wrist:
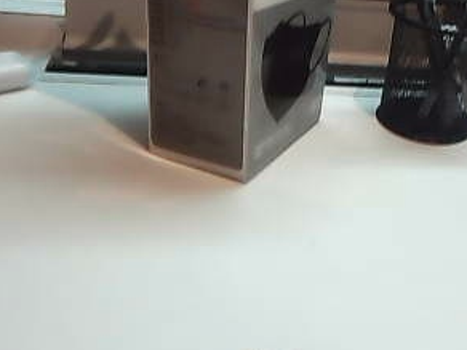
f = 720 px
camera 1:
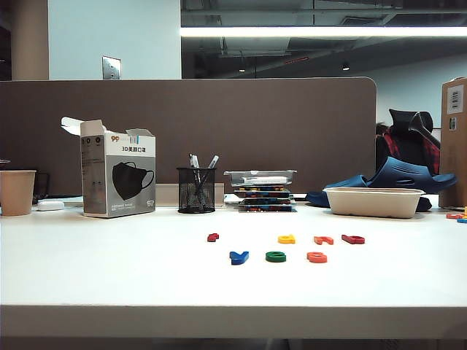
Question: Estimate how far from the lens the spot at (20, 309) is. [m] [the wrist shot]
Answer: 0.398 metres

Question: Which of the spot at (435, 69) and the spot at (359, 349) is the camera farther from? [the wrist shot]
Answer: the spot at (435, 69)

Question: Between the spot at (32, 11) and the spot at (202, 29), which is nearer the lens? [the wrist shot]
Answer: the spot at (202, 29)

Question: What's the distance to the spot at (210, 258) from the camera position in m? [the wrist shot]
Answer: 0.437 metres

